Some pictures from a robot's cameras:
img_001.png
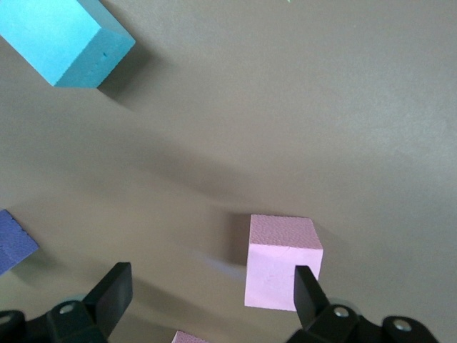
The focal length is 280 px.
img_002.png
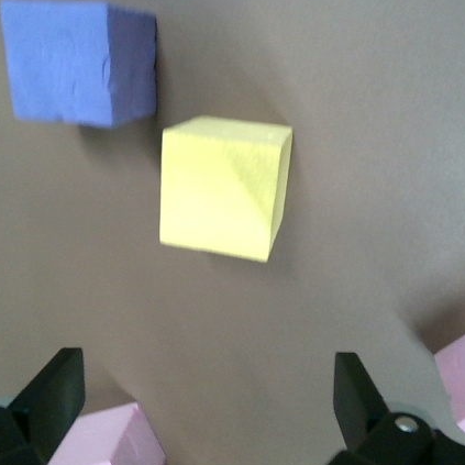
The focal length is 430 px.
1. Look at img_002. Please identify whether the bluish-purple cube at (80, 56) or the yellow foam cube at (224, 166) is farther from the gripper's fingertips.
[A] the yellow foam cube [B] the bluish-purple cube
[B]
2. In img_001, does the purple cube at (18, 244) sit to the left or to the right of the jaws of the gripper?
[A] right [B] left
[B]
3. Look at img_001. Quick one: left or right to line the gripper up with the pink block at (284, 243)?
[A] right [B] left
[A]
